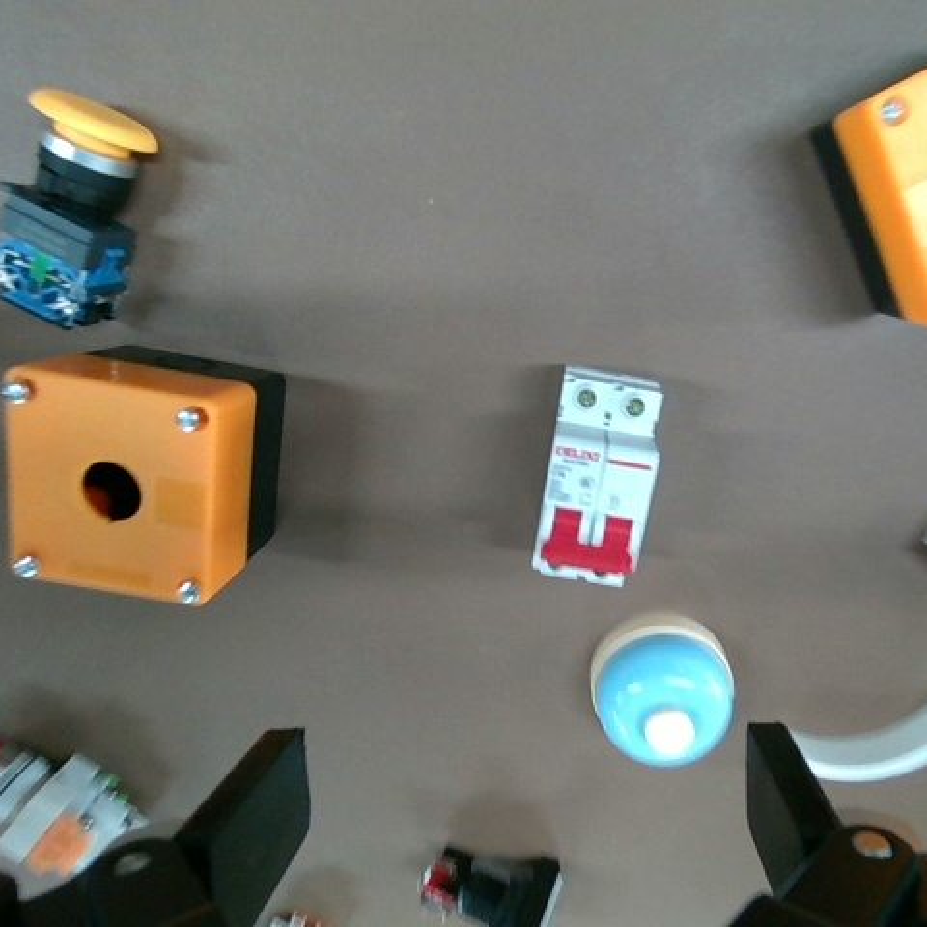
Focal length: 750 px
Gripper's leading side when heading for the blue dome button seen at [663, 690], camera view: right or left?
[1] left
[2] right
2
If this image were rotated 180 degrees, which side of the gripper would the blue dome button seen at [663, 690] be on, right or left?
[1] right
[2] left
2
